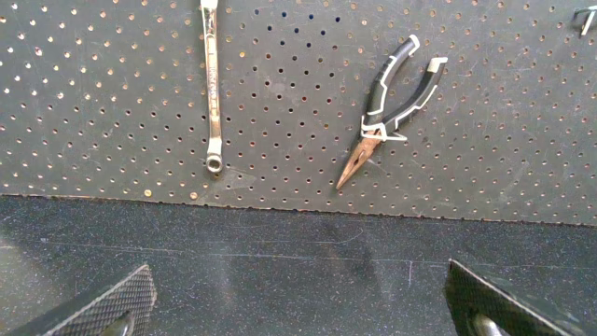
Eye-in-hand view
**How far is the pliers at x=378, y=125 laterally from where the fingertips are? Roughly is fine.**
0.07 meters right.

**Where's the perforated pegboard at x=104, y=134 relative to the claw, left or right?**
Left.

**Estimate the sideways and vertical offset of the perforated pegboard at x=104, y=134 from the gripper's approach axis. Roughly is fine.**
0.22 meters left and 0.04 meters down.

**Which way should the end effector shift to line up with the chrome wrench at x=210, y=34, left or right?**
Left.

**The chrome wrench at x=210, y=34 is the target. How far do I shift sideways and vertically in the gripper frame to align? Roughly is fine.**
0.09 meters left and 0.06 meters up.

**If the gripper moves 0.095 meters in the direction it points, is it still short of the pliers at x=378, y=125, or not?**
Yes.

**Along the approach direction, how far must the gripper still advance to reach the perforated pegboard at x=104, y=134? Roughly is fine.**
Roughly 0.22 meters.

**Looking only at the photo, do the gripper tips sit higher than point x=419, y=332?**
Yes.

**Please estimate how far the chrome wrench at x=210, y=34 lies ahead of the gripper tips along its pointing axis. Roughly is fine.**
Roughly 0.23 meters.

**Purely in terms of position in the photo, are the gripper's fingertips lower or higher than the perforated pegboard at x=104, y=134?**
Lower.

